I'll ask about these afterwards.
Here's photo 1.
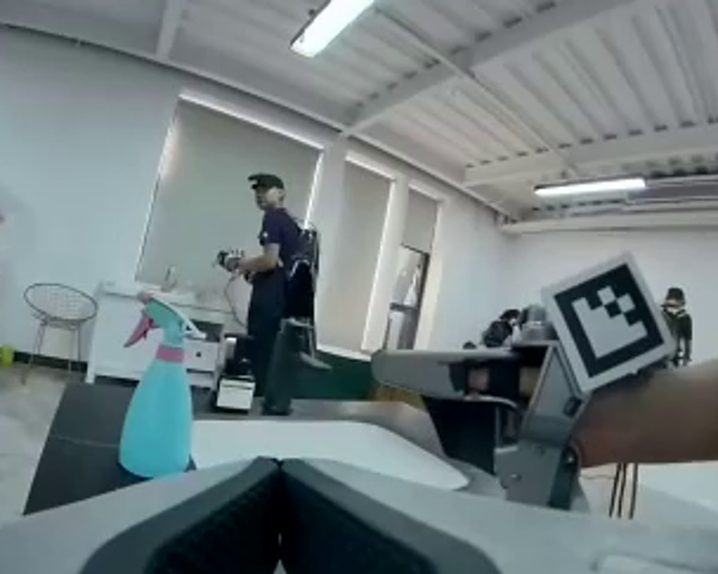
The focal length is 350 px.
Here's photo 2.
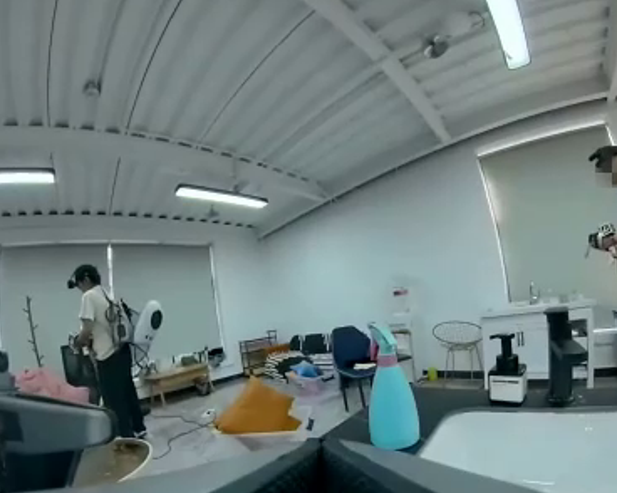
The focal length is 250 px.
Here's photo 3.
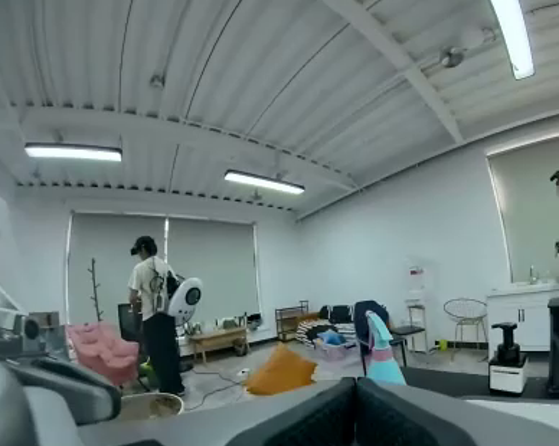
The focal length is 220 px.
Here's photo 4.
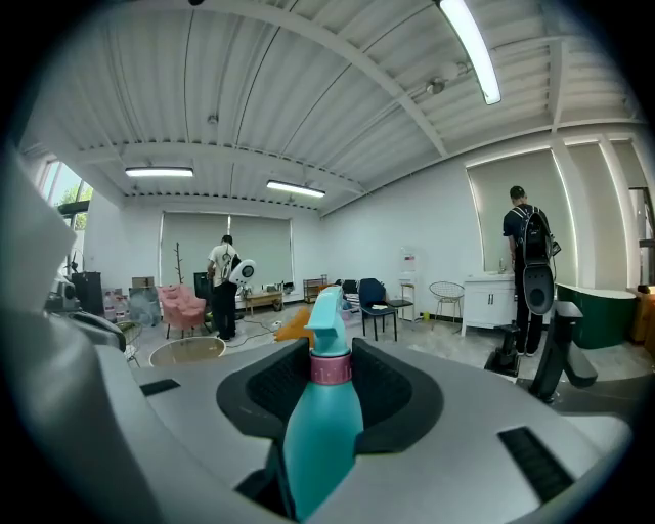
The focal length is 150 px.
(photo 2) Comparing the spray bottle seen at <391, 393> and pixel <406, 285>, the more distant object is pixel <406, 285>.
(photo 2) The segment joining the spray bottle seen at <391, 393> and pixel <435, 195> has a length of 3.17 m.
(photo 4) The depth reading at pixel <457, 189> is 2.00 m.
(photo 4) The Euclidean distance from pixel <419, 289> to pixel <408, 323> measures 0.68 m.
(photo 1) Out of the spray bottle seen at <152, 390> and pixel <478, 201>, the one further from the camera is pixel <478, 201>.
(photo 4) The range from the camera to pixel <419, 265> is 2.64 m.
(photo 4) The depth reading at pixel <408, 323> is 2.40 m.
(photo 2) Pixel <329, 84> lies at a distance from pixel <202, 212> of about 2.98 m.
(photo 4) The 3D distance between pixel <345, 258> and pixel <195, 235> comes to 3.99 m.
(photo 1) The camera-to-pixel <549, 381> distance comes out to 0.20 m.
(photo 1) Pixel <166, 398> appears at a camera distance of 0.36 m.
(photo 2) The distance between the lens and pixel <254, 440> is 1.28 m.
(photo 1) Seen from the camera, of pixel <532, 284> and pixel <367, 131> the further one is pixel <532, 284>.
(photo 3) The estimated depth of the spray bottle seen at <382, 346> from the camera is 0.25 m.
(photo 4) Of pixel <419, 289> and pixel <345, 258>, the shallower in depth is pixel <419, 289>.
